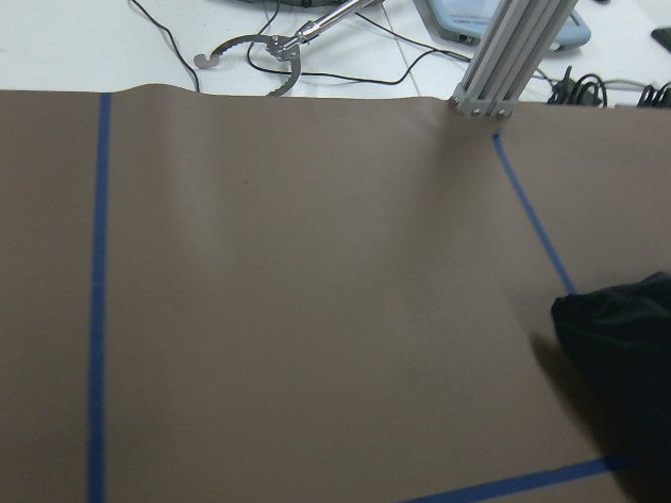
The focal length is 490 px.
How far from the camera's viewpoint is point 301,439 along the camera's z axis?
13.24 inches

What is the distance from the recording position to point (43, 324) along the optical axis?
1.135ft

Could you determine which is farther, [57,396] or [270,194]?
[270,194]

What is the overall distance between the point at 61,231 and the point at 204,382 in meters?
0.169

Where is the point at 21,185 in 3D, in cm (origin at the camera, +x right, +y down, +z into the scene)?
(-25.5, -5.4, 40.3)

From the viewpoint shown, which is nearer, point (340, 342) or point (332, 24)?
point (340, 342)

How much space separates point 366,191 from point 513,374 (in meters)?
0.207

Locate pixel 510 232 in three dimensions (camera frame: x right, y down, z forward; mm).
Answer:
(169, -18, 475)

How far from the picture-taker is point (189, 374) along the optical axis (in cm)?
34.6

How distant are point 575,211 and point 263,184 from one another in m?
0.319

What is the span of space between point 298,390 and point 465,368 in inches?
5.22

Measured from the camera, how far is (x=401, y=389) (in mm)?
369

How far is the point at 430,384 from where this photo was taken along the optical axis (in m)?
0.375

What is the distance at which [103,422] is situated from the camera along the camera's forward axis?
12.56 inches

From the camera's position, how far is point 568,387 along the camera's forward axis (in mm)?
391

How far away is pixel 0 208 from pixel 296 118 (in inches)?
10.73

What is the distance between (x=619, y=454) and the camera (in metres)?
0.366

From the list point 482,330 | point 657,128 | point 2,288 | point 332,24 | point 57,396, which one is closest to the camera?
point 57,396

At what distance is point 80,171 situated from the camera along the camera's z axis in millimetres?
422

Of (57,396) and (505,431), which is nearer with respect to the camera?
(57,396)

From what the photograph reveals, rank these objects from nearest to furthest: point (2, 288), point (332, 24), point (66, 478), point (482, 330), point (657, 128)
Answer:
point (66, 478) → point (2, 288) → point (482, 330) → point (657, 128) → point (332, 24)

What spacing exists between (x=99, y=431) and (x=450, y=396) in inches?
9.64

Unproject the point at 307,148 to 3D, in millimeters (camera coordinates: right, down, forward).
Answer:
(-27, -101, 488)
